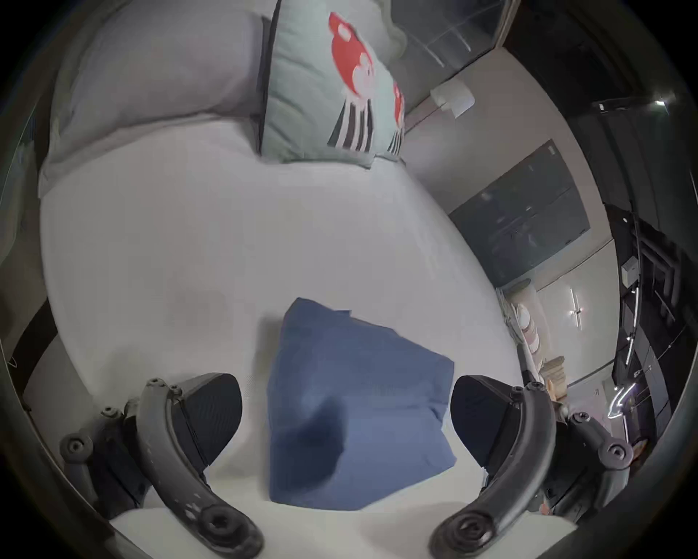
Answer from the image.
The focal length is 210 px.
Input: Which object, pixel <431, 140> or pixel <361, 198>, has more distance to the camera?
Output: Pixel <431, 140>
Input: From the camera, how far is pixel <189, 145>?
Output: 203 mm
Input: I want to know how far pixel <216, 141> is from the camera.
Output: 242 mm
Input: Answer this for the image: pixel <243, 236> closer to the camera than pixel <346, 146>? (yes/no)
Output: Yes
Input: In this picture, how far from the camera is pixel <421, 264>?
Output: 499 mm
Input: Estimate the real-world distance between pixel <361, 198> and pixel <431, 140>.
Output: 2504 mm
